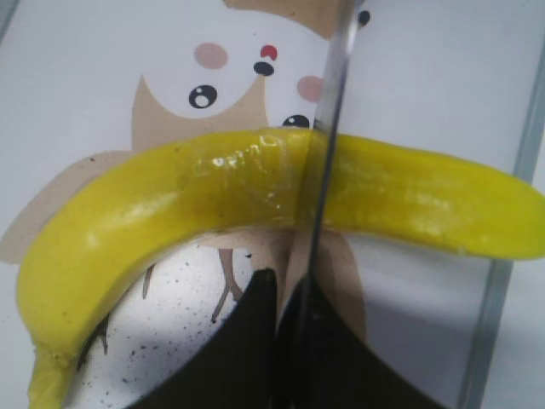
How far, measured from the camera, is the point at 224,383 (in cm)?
6.7

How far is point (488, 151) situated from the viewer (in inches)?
6.22

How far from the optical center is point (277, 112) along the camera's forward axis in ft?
0.51

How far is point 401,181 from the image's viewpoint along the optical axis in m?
0.12

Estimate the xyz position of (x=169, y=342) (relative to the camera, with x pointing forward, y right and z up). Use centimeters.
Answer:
(14.5, -3.7, -5.2)

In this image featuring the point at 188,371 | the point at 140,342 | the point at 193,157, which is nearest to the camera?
the point at 188,371

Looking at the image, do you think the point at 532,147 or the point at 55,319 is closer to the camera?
the point at 55,319

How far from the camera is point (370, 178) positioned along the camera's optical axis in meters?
0.12

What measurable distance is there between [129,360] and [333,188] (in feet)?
0.30

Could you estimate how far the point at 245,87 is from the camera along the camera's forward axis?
156 millimetres

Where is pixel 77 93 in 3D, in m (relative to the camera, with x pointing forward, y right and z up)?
(0.153, -0.072, 0.036)

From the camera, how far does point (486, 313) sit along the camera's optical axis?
152mm

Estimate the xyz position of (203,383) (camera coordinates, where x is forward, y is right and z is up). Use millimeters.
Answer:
(67, -11, -30)

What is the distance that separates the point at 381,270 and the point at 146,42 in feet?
0.40

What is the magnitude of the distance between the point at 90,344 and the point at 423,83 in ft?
0.50

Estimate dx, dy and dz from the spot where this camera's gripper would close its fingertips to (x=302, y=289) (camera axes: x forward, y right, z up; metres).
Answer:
(-0.017, 0.005, 0.009)

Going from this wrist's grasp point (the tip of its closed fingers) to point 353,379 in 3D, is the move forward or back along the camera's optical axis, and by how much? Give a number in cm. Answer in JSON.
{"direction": "back", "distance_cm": 5.1}

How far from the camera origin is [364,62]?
0.520ft

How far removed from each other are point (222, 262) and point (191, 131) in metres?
0.05

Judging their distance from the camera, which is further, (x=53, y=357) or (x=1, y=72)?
(x=1, y=72)

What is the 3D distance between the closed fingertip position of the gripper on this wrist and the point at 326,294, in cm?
3.3

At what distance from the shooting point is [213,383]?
2.64 inches

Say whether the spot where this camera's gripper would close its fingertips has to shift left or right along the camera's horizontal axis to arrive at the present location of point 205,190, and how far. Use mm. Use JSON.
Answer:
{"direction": "left", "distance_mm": 22}

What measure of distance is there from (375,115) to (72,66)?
113 millimetres

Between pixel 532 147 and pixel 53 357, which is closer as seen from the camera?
pixel 53 357

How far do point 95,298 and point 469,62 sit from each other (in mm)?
155

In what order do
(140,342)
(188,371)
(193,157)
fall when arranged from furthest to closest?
(140,342) > (193,157) > (188,371)
